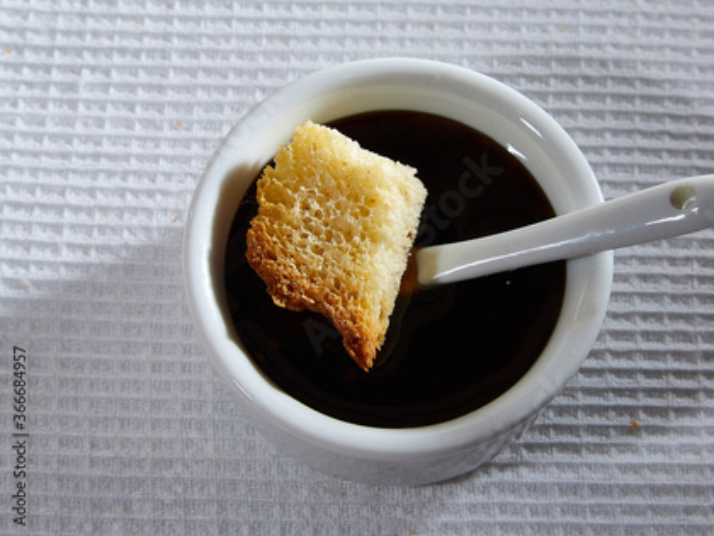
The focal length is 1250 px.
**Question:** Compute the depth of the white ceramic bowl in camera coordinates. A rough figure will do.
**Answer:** Estimated at 28 centimetres.

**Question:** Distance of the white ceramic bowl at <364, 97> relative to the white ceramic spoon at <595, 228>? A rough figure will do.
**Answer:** About 6 centimetres, straight-line.

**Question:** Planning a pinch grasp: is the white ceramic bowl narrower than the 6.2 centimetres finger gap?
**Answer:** No

